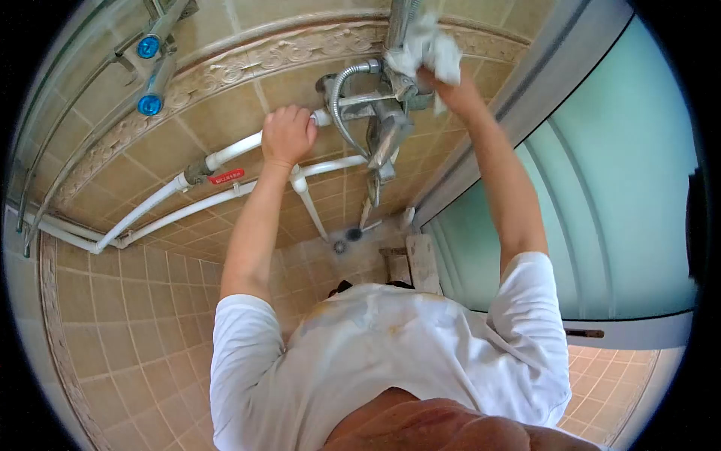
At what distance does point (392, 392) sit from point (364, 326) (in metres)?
0.11

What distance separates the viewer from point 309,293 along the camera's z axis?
1.33 m

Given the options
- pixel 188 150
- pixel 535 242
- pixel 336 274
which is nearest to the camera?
pixel 535 242

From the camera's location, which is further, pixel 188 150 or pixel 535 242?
pixel 188 150

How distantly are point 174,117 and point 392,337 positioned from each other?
471mm

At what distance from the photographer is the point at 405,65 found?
240 mm

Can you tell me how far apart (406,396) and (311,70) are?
447 millimetres

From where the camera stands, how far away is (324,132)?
0.52 m

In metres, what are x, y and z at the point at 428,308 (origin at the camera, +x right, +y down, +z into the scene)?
(0.101, 0.111, 0.283)

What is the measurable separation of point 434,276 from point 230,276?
2.940 ft

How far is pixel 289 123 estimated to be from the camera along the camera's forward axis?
357 millimetres

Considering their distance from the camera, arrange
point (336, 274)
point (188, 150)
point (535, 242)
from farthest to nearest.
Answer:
point (336, 274) > point (188, 150) > point (535, 242)

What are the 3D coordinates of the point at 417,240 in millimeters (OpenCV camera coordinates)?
(291, 66, 1007)

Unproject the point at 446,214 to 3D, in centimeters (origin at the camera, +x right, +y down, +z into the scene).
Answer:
(43.7, -5.6, 100.6)

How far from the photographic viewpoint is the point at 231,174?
37.3 cm

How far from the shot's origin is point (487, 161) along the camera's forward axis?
10.91 inches

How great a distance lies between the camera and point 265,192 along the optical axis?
35.7cm

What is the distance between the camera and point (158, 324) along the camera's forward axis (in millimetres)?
616

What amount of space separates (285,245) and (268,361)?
45.15 inches

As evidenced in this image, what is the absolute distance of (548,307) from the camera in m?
0.18

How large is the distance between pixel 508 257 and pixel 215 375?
416 mm
